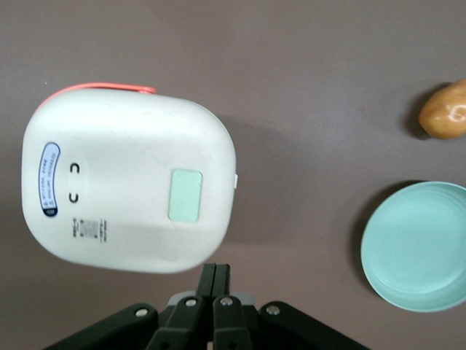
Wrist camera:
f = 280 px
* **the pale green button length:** 4 cm
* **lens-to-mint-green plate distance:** 42 cm
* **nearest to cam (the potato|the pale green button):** the pale green button
